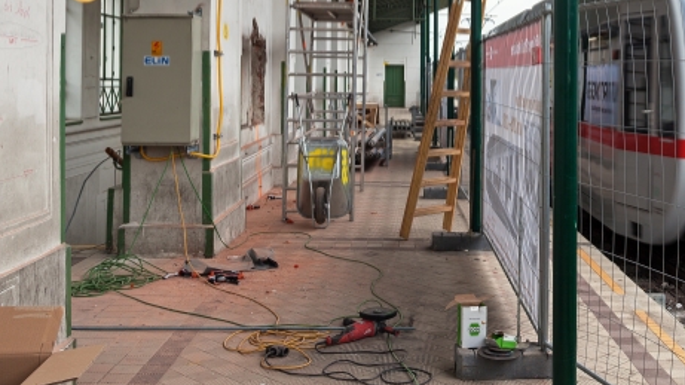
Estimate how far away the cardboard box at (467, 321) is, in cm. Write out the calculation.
Opposite edges: (467, 294), (467, 348)
True size ≈ 31.9 cm
Apparent size = 348 − 294 = 54 px
Focal length ≈ 750 px
Distance = focal length × true size / apparent size = 750 × 31.9 / 54 = 443.1 cm
